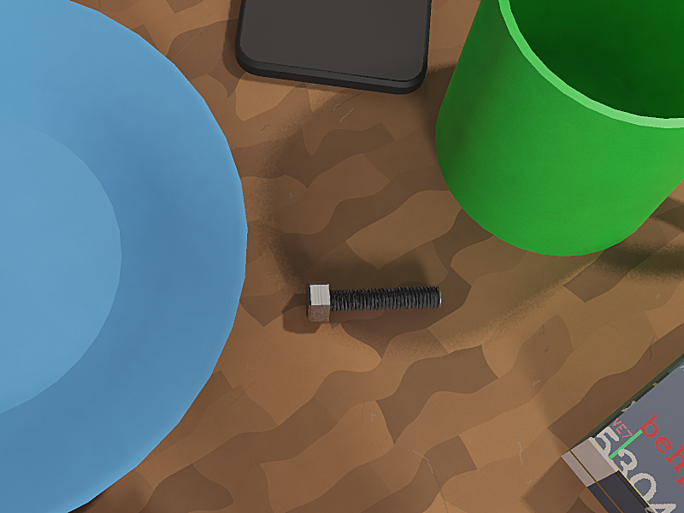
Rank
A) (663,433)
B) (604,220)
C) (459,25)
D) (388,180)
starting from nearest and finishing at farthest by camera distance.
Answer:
(663,433) < (604,220) < (388,180) < (459,25)

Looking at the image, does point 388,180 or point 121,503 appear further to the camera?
point 388,180

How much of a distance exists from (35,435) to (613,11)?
0.247m

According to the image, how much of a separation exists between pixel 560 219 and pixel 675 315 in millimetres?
62

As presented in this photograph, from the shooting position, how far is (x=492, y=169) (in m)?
0.333

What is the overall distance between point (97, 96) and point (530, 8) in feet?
0.521

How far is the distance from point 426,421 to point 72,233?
136 mm

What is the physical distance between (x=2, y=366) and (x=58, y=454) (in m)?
0.039

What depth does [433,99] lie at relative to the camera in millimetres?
383

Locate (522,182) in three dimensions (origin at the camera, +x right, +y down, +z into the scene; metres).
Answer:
(0.059, -0.024, 0.326)

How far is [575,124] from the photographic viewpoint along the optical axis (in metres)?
0.287

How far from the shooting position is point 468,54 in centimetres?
32.5

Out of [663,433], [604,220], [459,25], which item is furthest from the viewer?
[459,25]

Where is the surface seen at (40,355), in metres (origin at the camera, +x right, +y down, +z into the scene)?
(-0.098, 0.032, 0.326)

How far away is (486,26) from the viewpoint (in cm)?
30.2

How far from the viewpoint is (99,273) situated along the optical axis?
33.9 centimetres

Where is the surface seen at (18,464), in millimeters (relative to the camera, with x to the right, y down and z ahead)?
(-98, 63, 303)

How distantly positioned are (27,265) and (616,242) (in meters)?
0.208

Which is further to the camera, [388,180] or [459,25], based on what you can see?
[459,25]

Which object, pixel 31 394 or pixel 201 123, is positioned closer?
pixel 31 394

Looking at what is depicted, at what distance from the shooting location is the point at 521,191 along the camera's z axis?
331 millimetres

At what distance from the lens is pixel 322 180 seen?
365mm

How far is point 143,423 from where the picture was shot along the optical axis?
0.304m
